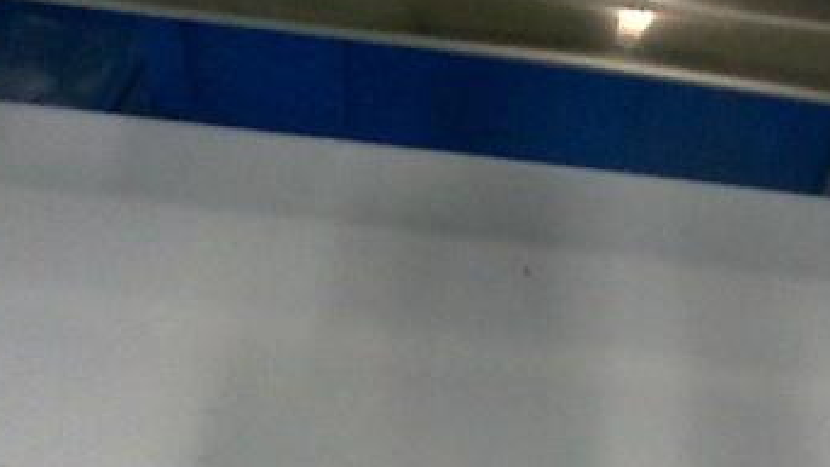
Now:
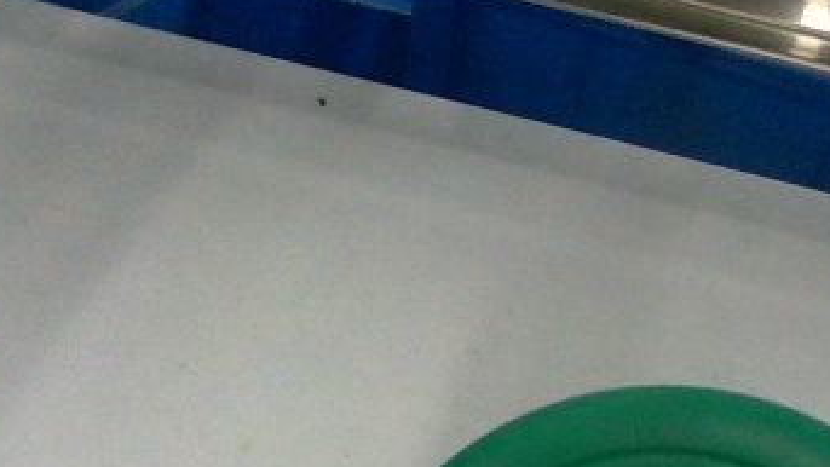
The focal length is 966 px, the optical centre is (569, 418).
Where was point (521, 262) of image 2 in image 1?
[218, 371]
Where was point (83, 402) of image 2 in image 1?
out of view
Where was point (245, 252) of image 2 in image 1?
out of view
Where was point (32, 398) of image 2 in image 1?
out of view
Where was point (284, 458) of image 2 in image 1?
out of view
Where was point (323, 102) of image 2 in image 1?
out of view
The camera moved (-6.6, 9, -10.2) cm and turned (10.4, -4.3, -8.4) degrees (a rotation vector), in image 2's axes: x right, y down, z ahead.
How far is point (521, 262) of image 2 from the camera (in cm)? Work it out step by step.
In image 1: (218, 371)
Lens distortion: small
Corrected for the turn = (218, 371) rotated by (-10.4, 4.3, 8.4) degrees = (295, 501)
Shift in y = 501 − 262 = 239 px
Pixels from centre = 501 − 418 = 83 px
Depth = (focal length × move down − pixels from centre × move ahead) / shift = (966 × 9 − 83 × (-10.2)) / 239 = (8694 − (-846.6)) / 239 = 9540.6 / 239 = 39.9 cm
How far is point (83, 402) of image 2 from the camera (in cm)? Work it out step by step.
In image 1: out of view, so can't triangulate
Depth ≈ 33.3 cm
